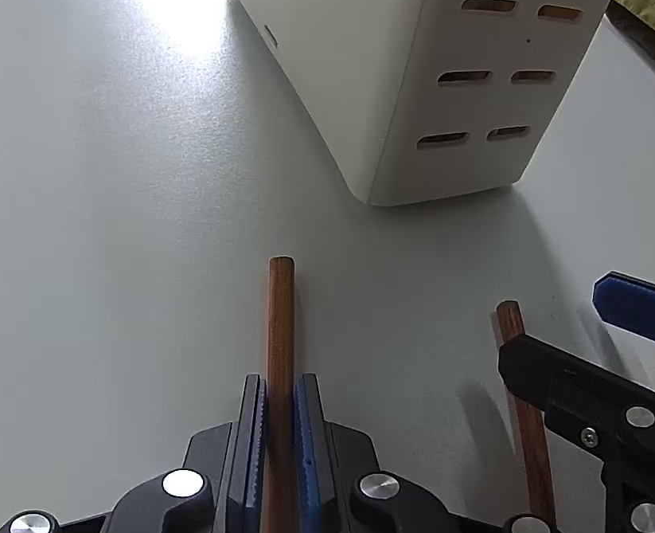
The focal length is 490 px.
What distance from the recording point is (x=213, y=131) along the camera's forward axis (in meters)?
0.180

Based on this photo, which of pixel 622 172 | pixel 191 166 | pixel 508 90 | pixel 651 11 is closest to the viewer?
pixel 508 90

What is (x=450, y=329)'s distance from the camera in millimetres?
145

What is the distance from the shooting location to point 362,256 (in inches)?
6.12

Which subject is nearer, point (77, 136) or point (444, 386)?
point (444, 386)

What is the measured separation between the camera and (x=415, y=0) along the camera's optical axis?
0.101 metres

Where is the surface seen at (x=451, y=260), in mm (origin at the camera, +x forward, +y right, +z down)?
(160, 41, -2)

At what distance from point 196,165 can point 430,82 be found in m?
0.089

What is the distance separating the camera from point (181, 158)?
16.9cm

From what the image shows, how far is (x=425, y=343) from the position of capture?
5.55 inches

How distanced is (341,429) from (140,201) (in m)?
0.105

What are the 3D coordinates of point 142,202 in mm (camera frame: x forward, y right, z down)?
(156, -62, -22)

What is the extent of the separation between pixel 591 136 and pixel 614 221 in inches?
2.28

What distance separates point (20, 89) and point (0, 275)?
0.351ft

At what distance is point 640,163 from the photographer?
21.5 centimetres

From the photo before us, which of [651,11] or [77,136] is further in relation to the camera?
[651,11]

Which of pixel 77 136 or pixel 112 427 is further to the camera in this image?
pixel 77 136

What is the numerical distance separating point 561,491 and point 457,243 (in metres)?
0.088

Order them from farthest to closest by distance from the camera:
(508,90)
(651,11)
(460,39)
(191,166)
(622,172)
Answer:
1. (651,11)
2. (622,172)
3. (191,166)
4. (508,90)
5. (460,39)

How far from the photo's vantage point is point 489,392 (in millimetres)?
135

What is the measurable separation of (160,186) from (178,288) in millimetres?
43

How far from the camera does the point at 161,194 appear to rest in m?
0.159

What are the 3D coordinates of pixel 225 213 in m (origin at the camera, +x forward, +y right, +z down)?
(0.158, -0.033, -0.017)
